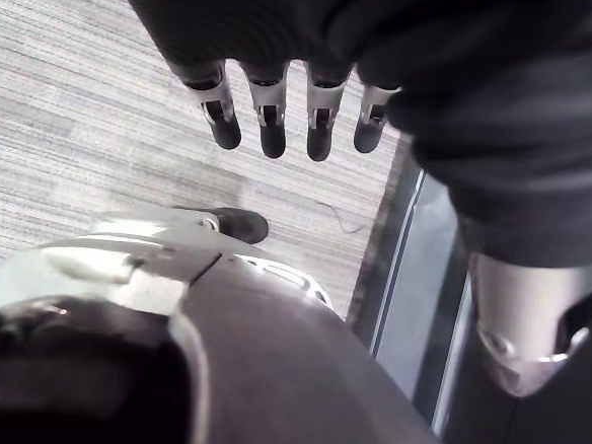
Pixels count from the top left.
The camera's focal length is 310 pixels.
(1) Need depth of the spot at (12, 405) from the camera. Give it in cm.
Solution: 7.0 centimetres
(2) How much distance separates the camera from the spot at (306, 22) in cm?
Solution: 6.9 centimetres
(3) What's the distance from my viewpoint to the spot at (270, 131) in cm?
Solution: 17.3 centimetres
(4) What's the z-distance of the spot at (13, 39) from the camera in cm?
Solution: 49.6 centimetres
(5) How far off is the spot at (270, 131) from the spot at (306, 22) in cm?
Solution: 10.5 centimetres
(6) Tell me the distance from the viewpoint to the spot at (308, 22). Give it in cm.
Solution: 6.8 centimetres
